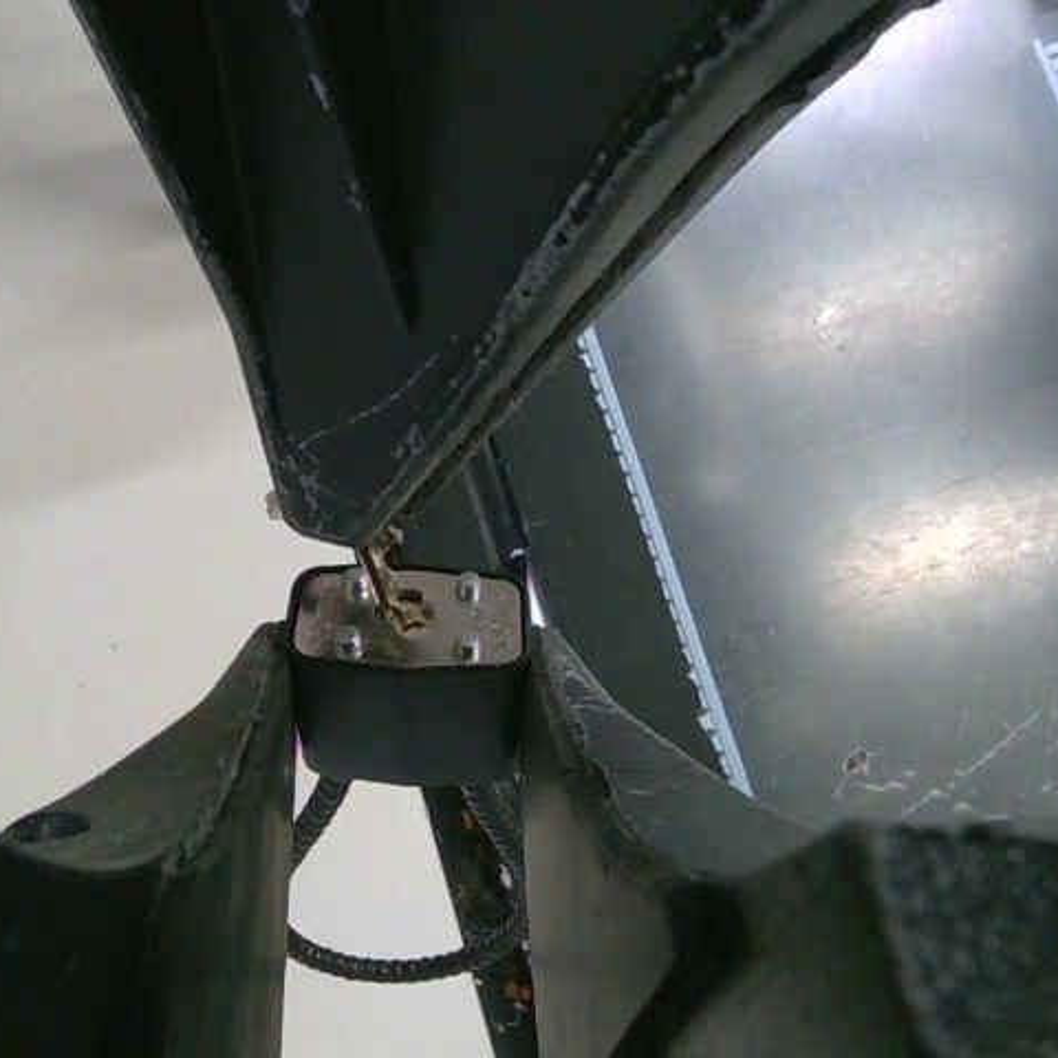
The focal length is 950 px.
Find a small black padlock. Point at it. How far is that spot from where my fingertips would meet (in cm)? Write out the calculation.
Where the fingertips would meet: pixel (416, 644), depth ~ 14.9 cm
Small black padlock: pixel (408, 677), depth ~ 12.7 cm
Ahead = object depth - fingertip depth = 12.7 - 14.9 = -2.2 cm
Right of the fingertips ~ -0.1 cm
Down from the fingertips ~ 0.2 cm
Straight-line distance = sqrt(ahead**2 + right**2 + down**2) = sqrt((-2.2)**2 + (-0.1)**2 + 0.2**2) = 2.2 cm
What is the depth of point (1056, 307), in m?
0.538
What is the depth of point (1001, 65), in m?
0.565
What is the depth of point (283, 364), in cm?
10.8
